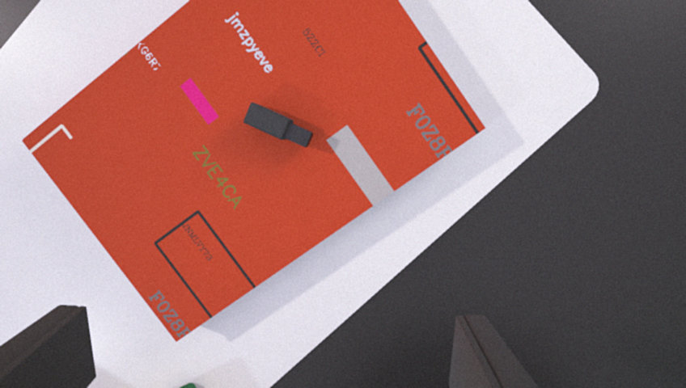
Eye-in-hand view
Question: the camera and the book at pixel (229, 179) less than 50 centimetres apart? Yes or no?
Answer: yes

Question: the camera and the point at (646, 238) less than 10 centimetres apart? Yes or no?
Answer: no

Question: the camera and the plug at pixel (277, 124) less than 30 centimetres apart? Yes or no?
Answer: yes

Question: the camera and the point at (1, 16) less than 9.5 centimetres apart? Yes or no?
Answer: no

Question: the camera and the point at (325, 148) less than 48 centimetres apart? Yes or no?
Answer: yes

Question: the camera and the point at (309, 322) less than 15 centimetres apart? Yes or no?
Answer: no

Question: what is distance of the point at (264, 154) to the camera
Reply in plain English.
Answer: The range from the camera to the point at (264, 154) is 21.2 centimetres.

